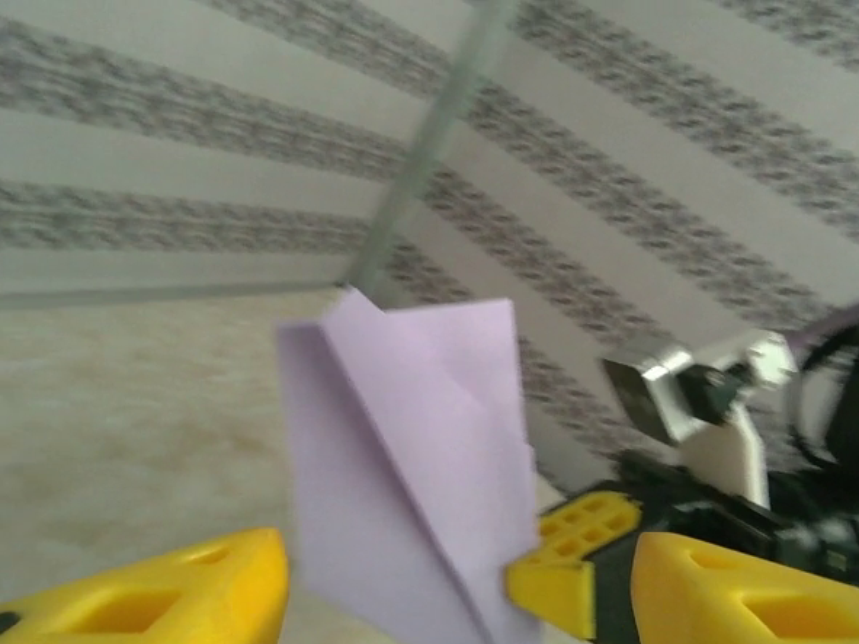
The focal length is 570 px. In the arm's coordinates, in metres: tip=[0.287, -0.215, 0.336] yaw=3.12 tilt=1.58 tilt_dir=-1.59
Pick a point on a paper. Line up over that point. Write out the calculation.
Paper: at (414, 484)
Going straight down, the gripper lands: below the image
Gap right in the image ≈ 0.019 m
Gap up in the image ≈ 0.104 m
Image right, in the arm's axes = (cos(yaw), sin(yaw)) = (cos(3.12), sin(3.12)) = (-1.000, 0.022)
Image up, in the arm's axes = (-sin(yaw), cos(yaw)) = (-0.022, -1.000)
Move = gap right * image right + gap up * image up = 0.019 * (-1.000, 0.022) + 0.104 * (-0.022, -1.000) = (-0.021, -0.104) m
Goal = tip + move = (0.287, -0.215) + (-0.021, -0.104) = (0.266, -0.319) m
Distance to move = sqrt((-0.021)^2 + (-0.104)^2) = 0.106 m
Lined up before the move (within 0.02 m)? 0.106 >= 0.02, so no
